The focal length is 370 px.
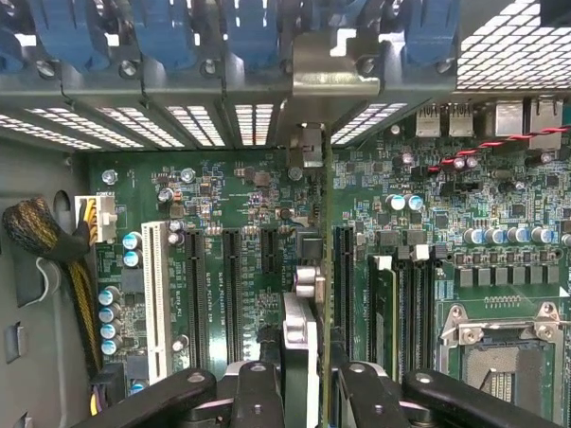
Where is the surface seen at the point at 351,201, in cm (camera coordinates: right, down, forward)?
(3.7, -0.7, 20.9)

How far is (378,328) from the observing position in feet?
0.658

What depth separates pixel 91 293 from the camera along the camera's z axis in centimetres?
19.0

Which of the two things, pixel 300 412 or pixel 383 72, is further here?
pixel 300 412

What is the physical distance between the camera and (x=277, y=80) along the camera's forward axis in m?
0.098

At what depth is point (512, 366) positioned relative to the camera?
218 mm

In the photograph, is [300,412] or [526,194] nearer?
[300,412]

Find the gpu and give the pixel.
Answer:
(328, 276)

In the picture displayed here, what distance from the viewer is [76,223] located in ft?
0.566

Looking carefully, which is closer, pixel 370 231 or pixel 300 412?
pixel 300 412

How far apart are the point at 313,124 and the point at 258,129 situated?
28 millimetres

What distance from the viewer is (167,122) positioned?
0.130 metres

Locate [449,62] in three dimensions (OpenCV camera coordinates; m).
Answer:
(0.043, -0.040, 0.099)

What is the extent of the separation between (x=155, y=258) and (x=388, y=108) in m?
0.133

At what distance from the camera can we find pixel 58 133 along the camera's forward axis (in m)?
0.139

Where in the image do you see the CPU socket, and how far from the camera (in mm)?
(505, 363), 217 mm

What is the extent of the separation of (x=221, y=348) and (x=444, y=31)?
0.182 m

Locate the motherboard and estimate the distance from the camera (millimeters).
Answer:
(250, 201), 205 millimeters

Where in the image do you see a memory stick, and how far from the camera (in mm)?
(383,315), 192 mm

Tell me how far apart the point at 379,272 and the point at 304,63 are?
131 millimetres

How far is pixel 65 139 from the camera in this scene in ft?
0.502
